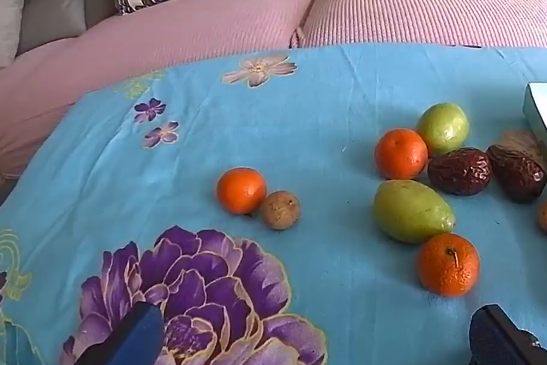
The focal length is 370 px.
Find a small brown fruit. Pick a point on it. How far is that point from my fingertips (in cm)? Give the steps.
Where the fingertips would meet: pixel (313, 293), depth: about 13.1 cm
Small brown fruit: pixel (282, 208), depth: about 24.0 cm
Forward = object depth - fingertip depth = 24.0 - 13.1 = 10.9 cm
Right of the fingertips: about -2.0 cm
Down from the fingertips: about -2.7 cm
Total distance = sqrt(forward^2 + right^2 + down^2) = sqrt(10.9^2 + (-2.0)^2 + (-2.7)^2) = 11.4 cm
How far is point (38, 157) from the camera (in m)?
0.36
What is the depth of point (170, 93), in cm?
40.6
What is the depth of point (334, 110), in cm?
33.5
